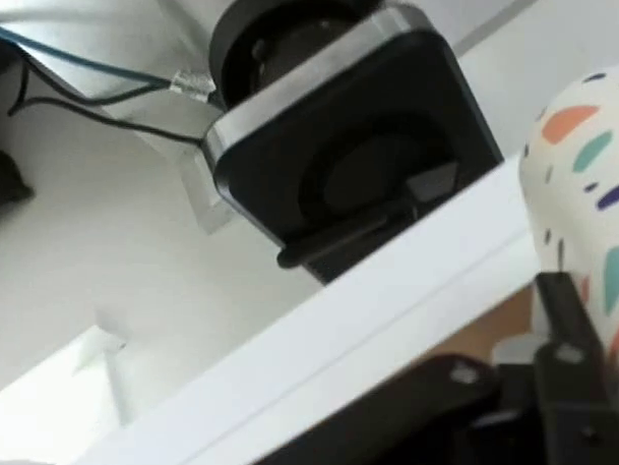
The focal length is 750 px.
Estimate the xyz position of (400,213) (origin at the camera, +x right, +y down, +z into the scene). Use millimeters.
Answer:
(67, -14, 537)

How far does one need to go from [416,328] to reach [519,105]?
19.45 inches

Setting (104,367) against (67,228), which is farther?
(67,228)

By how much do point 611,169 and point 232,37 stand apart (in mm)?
435

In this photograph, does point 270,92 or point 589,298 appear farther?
point 270,92

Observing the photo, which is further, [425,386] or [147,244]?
[147,244]

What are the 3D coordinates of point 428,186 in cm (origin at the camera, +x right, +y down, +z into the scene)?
(8.5, -3.3, 52.6)

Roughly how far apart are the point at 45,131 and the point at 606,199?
3.413 ft

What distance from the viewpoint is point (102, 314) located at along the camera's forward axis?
0.893 m

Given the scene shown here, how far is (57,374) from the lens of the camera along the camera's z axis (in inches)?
33.42

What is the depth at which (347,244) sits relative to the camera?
55.2 cm

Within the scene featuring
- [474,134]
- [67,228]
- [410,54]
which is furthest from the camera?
[67,228]

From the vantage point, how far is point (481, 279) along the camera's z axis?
0.918 feet

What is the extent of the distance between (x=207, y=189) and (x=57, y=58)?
203 mm

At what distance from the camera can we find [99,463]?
0.334m

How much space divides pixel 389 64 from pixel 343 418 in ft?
1.206

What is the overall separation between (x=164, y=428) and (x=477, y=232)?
154mm

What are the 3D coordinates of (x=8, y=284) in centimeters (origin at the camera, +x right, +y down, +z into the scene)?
(-36.6, 6.5, 99.8)

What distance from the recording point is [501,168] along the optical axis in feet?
0.966

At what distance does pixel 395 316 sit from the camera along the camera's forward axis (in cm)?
29.1

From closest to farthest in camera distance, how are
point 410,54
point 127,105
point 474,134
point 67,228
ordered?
point 410,54 → point 474,134 → point 127,105 → point 67,228

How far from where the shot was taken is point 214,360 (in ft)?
2.569

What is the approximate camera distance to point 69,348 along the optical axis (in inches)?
32.92
